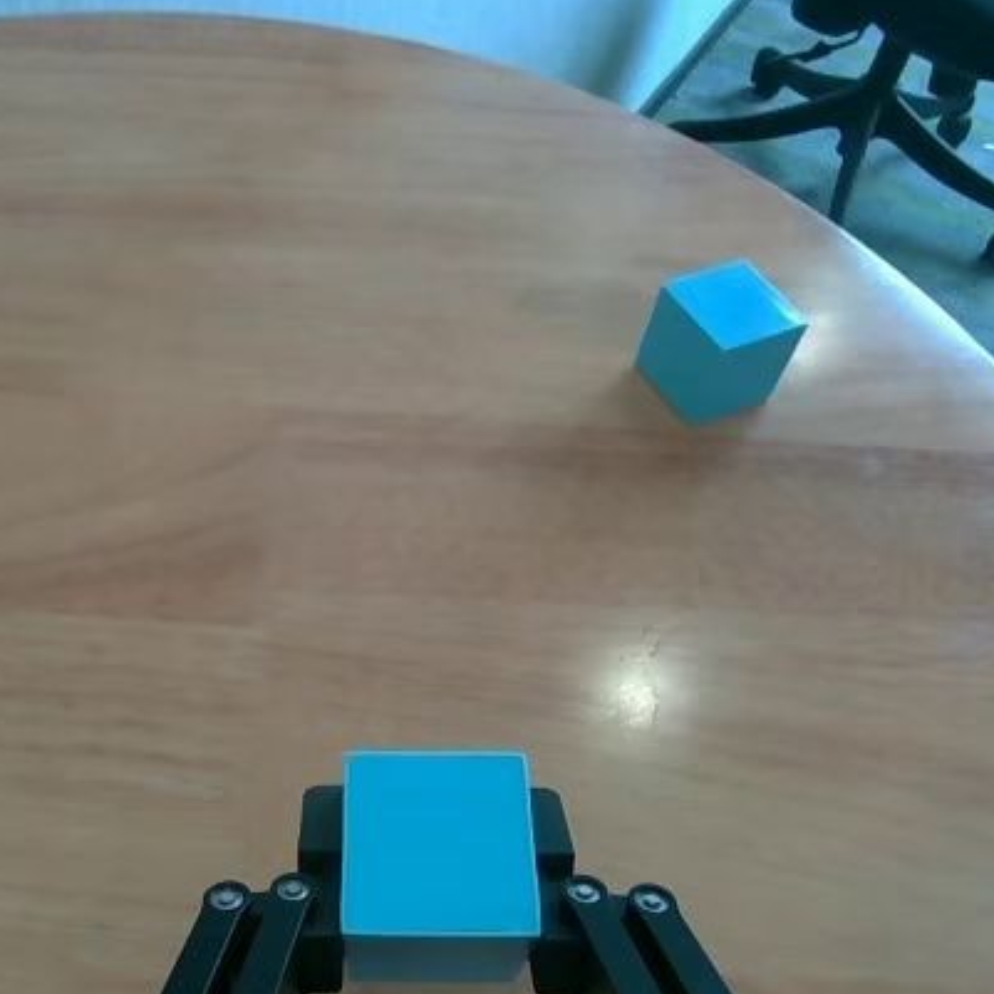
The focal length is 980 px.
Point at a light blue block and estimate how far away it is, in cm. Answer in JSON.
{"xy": [720, 340], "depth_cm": 26.3}
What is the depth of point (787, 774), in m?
0.22
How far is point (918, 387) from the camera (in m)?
0.30
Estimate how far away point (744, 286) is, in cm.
27.6
